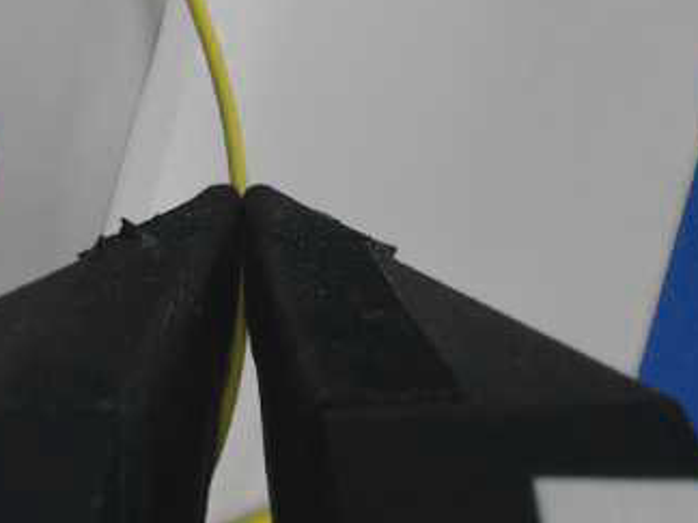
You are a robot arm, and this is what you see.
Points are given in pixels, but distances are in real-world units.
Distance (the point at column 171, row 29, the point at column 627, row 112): 76 millimetres
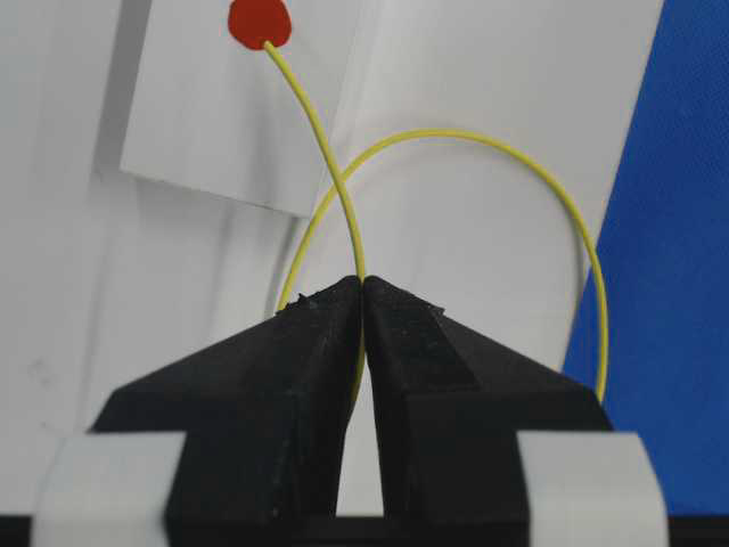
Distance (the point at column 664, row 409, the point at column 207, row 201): 170 millimetres
